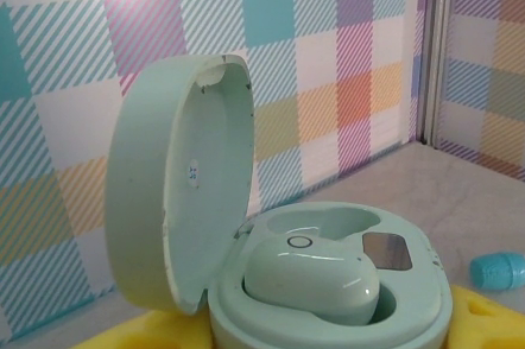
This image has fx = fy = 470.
Prompt: Would the horizontal pixel coordinate of the centre be smaller than that of the charging case seen at [181, 238]?
Response: No.

Prompt: Poking the lid so it drifts toward the seated earbud seen at [317, 275]: left or right side, as the camera sees it?
Response: Left.

Prompt: Would shifting the lid a little to the left in the picture bring it closer to the seated earbud seen at [317, 275] there?
Response: No.

Prompt: To slide the charging case seen at [181, 238] away from the centre of the photo, which side of it should you push on, left or right?
Response: Right.

